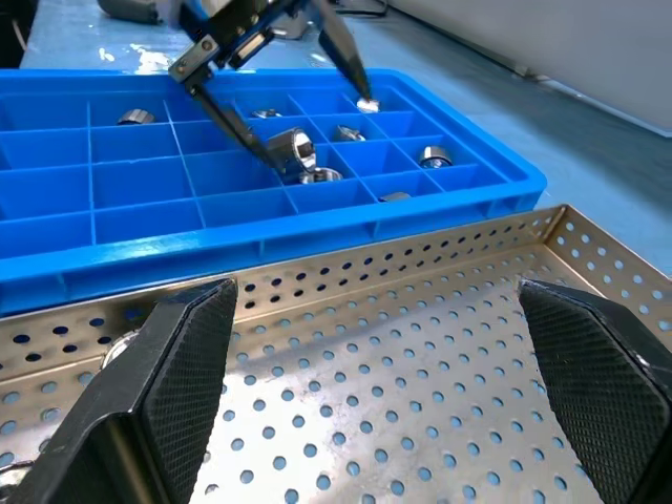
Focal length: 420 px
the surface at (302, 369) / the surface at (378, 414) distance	1.8 inches
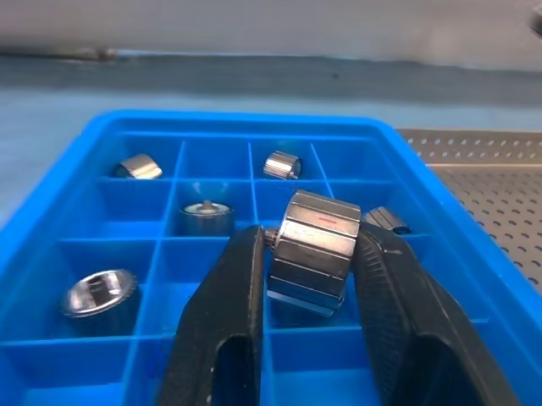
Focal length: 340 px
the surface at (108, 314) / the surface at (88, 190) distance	3.7 inches
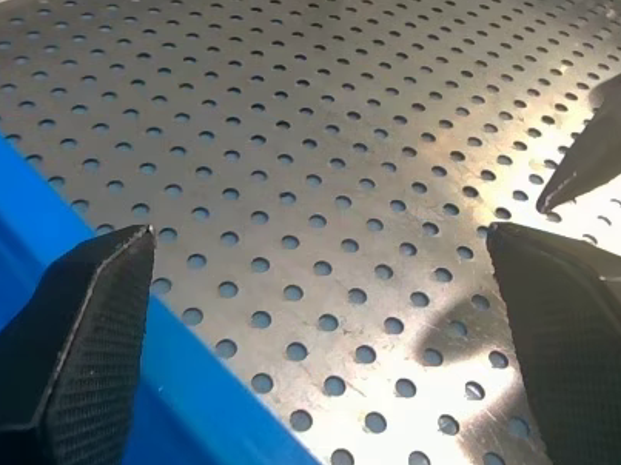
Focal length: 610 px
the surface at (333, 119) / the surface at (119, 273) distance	7.3 inches
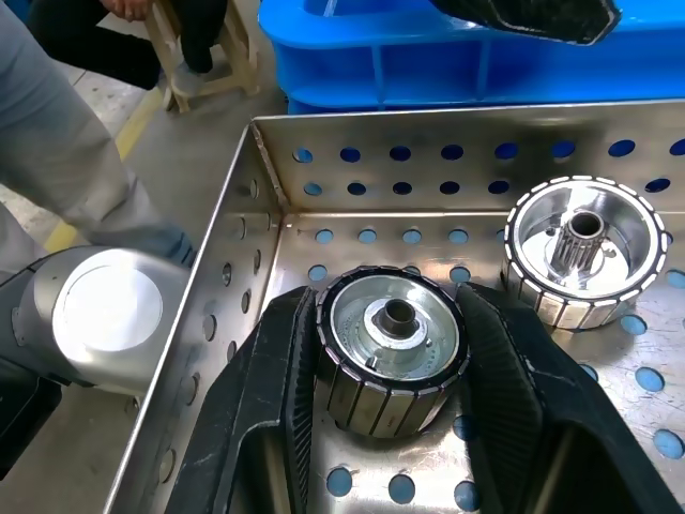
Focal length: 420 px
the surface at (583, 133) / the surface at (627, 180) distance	1.0 inches
